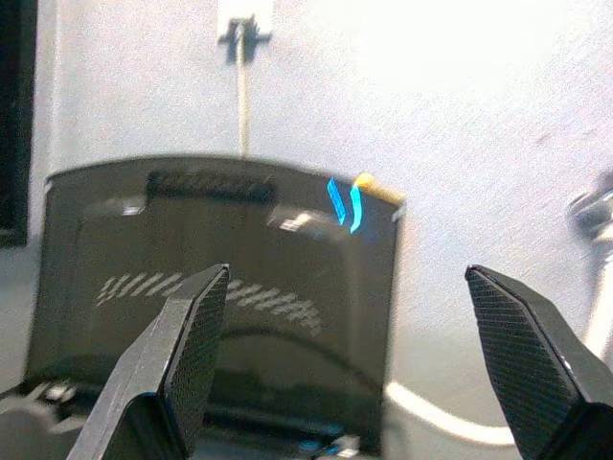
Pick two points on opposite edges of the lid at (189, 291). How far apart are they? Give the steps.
Real size ≈ 40.0 cm
Edge pixels: (40, 274), (389, 315)
Size in the image = √((389 - 40)² + (315 - 274)²) = 351 px
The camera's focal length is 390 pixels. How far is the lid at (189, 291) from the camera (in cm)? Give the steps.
Distance = focal length × real size / size in the image = 390 × 40.0 / 351 = 44.4 cm
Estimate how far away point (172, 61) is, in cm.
58.6
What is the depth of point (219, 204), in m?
0.420
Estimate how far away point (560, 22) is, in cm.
51.8
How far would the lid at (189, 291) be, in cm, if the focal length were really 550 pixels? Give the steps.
Distance = focal length × real size / size in the image = 550 × 40.0 / 351 = 62.7 cm
